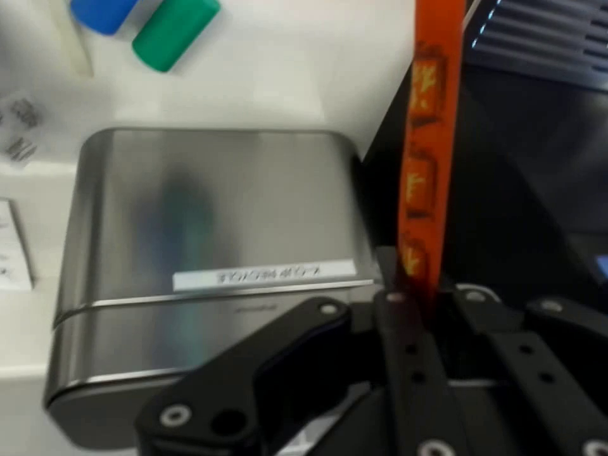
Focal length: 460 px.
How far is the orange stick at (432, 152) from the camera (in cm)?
13.1
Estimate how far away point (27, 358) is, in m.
0.436
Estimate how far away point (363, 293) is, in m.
0.303
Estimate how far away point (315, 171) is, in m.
0.372
